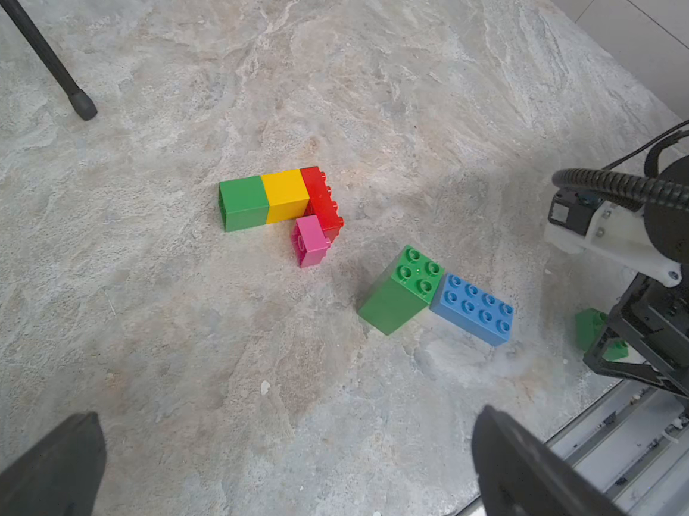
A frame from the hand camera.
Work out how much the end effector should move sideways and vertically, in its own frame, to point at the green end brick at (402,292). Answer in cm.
right: 8.0 cm / down: 9.4 cm
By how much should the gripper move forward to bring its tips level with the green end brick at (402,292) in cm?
16.2 cm
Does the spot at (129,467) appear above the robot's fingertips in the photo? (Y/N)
N
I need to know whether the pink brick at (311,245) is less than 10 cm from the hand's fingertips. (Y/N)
N
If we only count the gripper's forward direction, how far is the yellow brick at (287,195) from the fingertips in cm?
25.4 cm
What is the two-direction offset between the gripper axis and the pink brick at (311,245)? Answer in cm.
right: 1.8 cm / down: 9.4 cm
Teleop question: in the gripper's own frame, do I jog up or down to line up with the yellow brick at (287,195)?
down
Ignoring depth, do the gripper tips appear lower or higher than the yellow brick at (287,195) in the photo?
lower
